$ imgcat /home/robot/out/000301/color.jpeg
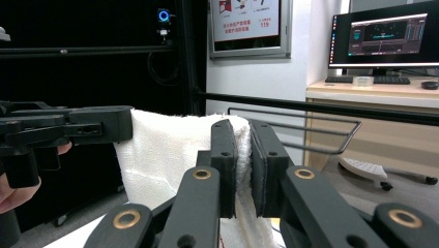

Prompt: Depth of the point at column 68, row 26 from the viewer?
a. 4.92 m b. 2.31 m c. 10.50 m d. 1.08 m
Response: d.

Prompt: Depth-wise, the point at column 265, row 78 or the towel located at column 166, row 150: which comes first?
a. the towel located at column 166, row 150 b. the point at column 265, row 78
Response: a.

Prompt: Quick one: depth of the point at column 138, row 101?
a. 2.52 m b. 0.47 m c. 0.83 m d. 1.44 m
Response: d.

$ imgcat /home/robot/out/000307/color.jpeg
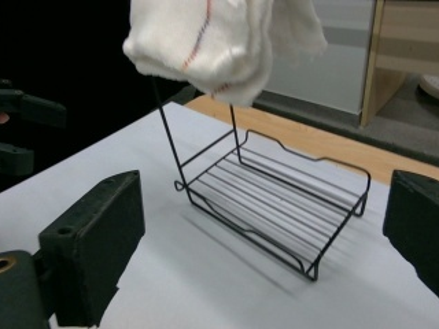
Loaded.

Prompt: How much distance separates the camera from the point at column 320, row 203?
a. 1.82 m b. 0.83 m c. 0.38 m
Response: c.

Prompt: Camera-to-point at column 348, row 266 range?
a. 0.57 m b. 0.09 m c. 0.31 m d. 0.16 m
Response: c.

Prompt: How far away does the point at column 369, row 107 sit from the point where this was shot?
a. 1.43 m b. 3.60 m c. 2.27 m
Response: a.

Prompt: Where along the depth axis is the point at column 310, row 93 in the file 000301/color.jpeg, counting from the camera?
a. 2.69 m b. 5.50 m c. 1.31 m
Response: c.

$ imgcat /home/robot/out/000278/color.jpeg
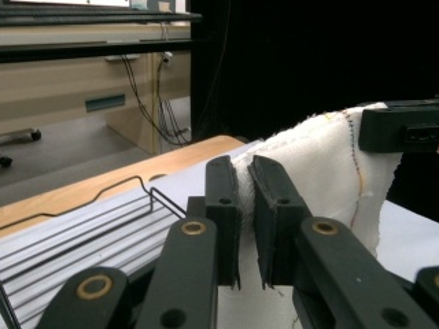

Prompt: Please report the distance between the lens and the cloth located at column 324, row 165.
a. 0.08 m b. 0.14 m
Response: b.

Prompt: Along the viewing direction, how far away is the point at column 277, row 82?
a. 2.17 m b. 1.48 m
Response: b.

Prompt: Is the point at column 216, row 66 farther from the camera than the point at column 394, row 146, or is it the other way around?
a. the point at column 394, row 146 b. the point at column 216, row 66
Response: b.

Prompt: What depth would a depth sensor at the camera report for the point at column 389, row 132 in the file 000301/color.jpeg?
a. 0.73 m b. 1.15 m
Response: b.

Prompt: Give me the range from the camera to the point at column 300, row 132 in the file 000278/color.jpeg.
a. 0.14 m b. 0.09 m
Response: a.

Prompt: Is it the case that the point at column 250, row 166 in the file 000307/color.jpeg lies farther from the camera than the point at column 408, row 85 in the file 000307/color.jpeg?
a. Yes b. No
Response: b.

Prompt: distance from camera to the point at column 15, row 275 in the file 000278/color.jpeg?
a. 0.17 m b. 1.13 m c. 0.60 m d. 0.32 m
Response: d.

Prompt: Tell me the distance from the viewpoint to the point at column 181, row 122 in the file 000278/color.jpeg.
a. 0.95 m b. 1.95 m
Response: b.

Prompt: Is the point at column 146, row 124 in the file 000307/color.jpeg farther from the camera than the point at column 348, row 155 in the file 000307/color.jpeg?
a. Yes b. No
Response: a.

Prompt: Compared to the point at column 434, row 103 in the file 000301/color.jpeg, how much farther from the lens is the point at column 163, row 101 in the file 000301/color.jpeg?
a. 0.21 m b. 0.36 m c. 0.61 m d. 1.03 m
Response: c.

